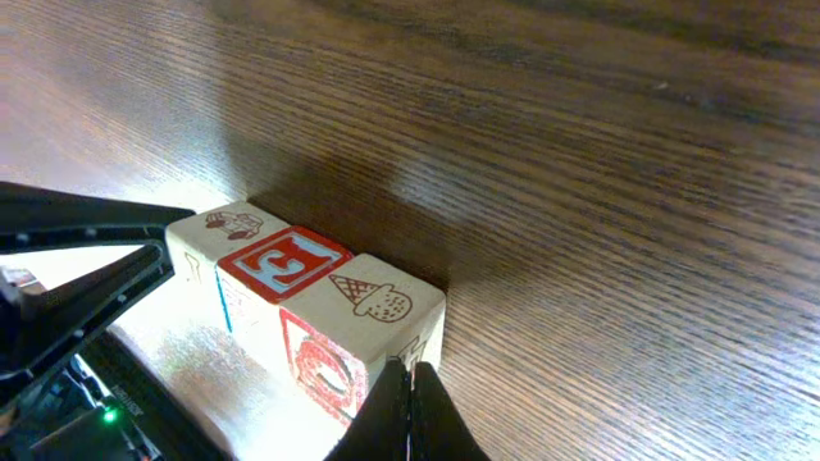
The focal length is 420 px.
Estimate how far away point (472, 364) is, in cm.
11.6
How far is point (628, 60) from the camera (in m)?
0.068
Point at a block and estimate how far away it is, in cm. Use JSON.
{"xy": [360, 315], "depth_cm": 10.0}
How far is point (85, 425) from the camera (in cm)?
33.8
